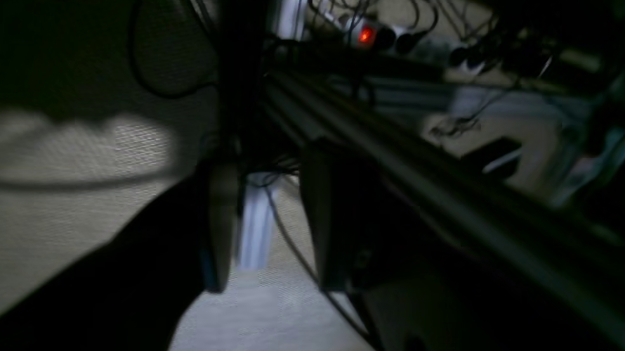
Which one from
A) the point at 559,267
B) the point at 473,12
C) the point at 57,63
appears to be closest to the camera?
the point at 559,267

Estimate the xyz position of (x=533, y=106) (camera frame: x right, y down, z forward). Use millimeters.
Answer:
(536, -166, 894)

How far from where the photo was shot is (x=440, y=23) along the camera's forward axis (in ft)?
2.311

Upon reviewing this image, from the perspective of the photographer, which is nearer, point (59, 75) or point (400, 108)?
point (59, 75)

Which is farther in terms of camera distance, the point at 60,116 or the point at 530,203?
the point at 60,116

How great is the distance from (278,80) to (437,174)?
1.018 ft

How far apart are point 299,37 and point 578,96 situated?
2.641ft

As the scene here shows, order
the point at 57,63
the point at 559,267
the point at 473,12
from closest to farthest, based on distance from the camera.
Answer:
the point at 559,267
the point at 57,63
the point at 473,12

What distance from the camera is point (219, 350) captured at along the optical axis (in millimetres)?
826

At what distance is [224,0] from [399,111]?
40.3 centimetres

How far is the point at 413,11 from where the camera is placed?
67.2 cm

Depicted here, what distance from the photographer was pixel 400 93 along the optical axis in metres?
0.726

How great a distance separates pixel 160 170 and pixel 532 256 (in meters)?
0.564

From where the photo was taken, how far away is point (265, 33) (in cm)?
52.9

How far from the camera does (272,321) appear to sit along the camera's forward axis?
2.782ft

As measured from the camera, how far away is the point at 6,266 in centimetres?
56.6

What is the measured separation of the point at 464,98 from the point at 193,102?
58.0 centimetres

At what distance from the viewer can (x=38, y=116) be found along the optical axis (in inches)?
19.34

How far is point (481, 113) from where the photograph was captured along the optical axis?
83.9 centimetres

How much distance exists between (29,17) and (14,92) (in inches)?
4.27

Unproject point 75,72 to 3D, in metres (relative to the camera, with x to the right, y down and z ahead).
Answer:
(-0.348, -0.152, 0.486)

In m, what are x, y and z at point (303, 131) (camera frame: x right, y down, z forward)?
(-0.011, -0.048, 0.385)

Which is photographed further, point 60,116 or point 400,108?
point 400,108
